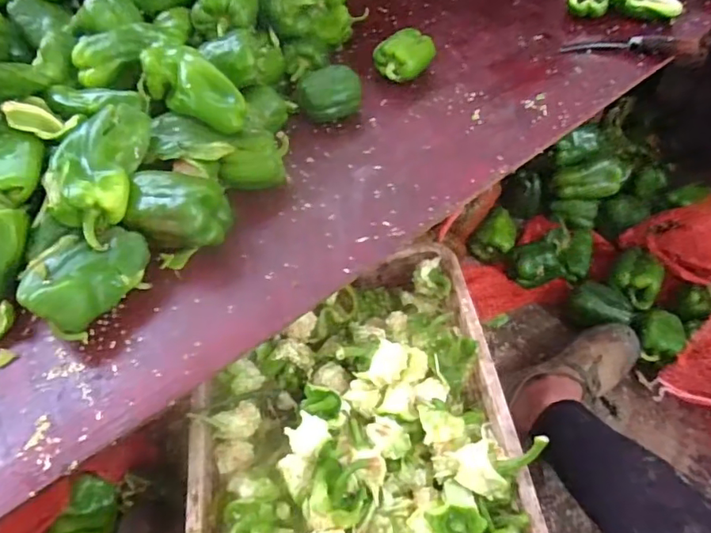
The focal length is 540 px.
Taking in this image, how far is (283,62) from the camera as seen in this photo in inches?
33.46

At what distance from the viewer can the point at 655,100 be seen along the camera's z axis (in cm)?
121.8

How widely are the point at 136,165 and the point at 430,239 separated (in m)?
0.54

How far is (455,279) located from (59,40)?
0.63 metres

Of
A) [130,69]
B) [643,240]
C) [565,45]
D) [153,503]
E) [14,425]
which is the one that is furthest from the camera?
[643,240]

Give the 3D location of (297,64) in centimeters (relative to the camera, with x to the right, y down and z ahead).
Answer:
(-9.2, -32.1, 86.0)

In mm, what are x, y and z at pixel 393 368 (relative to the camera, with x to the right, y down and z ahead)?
(42, 113, 603)

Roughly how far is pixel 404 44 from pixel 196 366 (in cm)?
56.9

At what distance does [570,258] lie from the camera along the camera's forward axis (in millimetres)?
1049

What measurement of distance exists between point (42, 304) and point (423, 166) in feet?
1.62

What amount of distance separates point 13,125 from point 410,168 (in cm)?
49.8

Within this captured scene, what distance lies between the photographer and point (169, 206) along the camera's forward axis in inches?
24.34

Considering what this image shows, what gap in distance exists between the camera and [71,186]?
1.948 ft

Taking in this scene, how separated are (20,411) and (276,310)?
282 millimetres

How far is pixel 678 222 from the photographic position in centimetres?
98.1

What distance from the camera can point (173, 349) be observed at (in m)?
0.59

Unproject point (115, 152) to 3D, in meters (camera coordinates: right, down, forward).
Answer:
(-0.285, -0.136, 0.645)

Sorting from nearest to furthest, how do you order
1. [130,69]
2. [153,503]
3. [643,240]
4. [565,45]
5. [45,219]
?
[45,219] → [130,69] → [153,503] → [565,45] → [643,240]

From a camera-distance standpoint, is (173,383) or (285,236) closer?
(173,383)

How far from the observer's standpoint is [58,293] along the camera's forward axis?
0.56 metres

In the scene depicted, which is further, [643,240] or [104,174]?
[643,240]

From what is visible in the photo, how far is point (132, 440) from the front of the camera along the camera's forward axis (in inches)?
32.91

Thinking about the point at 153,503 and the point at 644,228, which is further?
the point at 644,228
